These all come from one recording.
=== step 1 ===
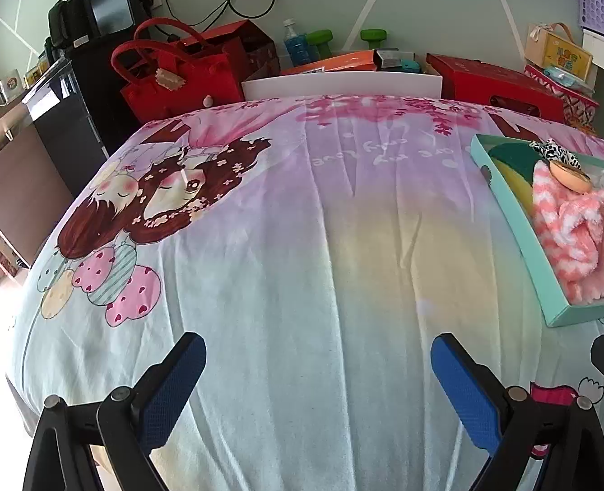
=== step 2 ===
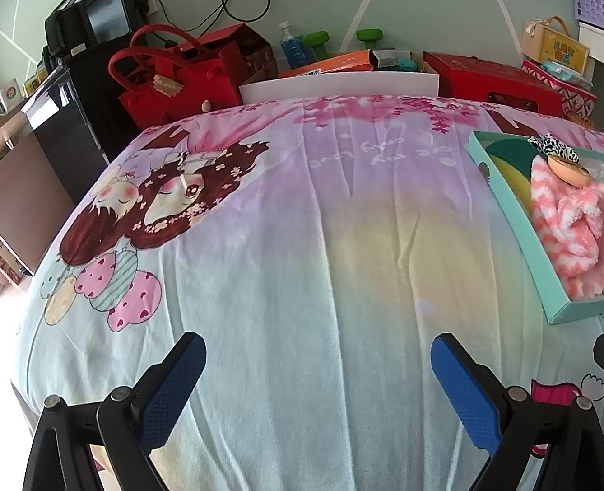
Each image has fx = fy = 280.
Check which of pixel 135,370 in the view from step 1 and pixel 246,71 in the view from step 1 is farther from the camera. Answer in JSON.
{"estimate": "pixel 246,71 in the view from step 1"}

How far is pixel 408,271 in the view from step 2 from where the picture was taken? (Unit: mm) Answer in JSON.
{"estimate_mm": 185}

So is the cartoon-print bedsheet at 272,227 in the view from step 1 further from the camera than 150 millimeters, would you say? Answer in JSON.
{"estimate": true}

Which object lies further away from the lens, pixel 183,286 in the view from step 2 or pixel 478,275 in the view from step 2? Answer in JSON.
{"estimate": "pixel 183,286 in the view from step 2"}

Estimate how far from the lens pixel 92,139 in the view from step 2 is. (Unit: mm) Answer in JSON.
{"estimate_mm": 525}

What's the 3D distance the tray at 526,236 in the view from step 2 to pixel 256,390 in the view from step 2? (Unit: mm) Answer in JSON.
{"estimate_mm": 225}

